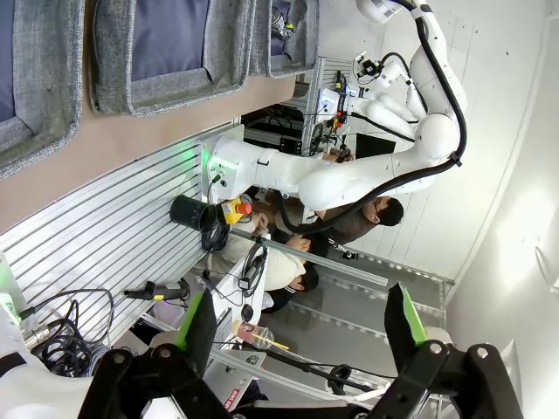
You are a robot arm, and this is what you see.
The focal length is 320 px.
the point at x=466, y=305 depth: 327 cm
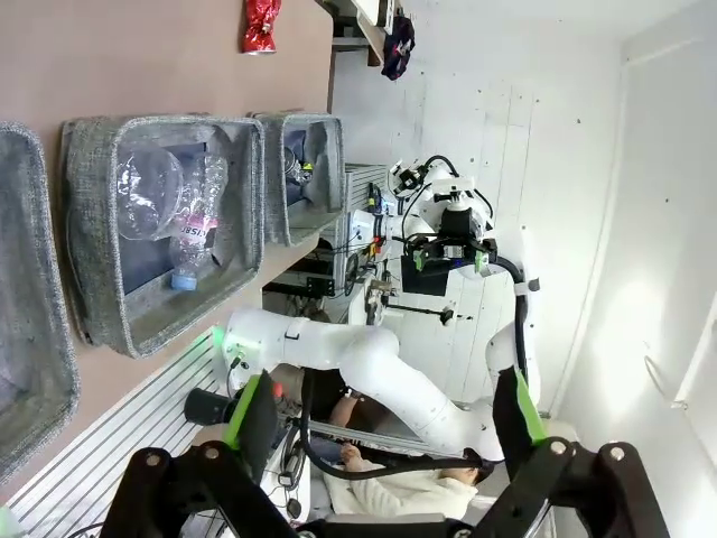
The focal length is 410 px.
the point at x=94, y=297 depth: 31 cm
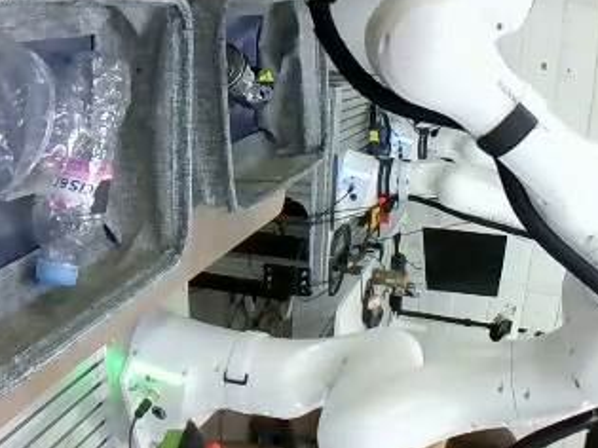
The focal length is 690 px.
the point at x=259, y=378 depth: 89 cm
